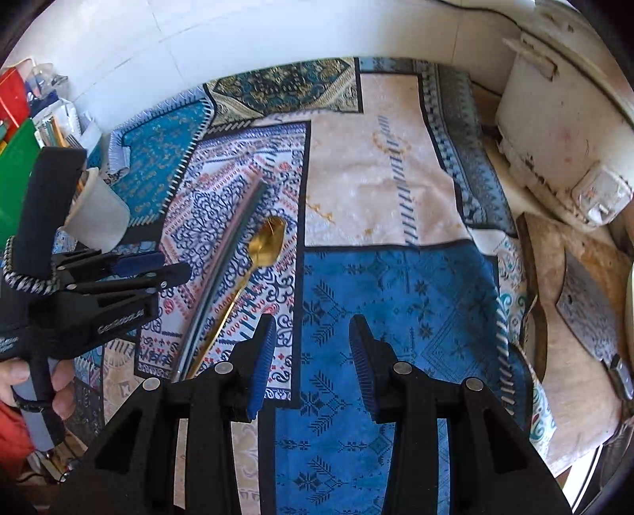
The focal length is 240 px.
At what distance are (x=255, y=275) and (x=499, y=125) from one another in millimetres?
371

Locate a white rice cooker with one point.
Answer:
(563, 119)

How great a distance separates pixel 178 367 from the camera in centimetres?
18.8

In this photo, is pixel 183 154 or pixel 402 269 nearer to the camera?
pixel 402 269

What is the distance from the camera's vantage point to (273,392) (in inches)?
6.90

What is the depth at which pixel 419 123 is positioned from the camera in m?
0.282

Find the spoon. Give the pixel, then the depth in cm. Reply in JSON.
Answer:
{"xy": [270, 242], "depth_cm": 21.5}

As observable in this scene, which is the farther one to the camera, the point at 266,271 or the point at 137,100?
the point at 137,100

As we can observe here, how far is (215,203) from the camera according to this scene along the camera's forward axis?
25.8 cm

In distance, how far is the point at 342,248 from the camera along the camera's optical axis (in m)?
0.218

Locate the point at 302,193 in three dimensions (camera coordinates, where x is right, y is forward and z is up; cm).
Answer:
(-0.8, 24.3, 6.9)

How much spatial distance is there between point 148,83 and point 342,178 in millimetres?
401

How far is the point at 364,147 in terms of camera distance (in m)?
0.264

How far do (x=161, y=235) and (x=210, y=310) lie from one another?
0.397ft

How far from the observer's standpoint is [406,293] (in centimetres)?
19.4

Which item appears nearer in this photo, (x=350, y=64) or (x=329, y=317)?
(x=329, y=317)

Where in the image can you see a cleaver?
(594, 317)

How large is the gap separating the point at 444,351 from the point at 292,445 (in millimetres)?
146

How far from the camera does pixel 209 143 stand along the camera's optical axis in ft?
1.011

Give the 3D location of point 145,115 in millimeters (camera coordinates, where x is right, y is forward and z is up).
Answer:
(-306, 316, 271)

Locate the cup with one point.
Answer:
(99, 214)
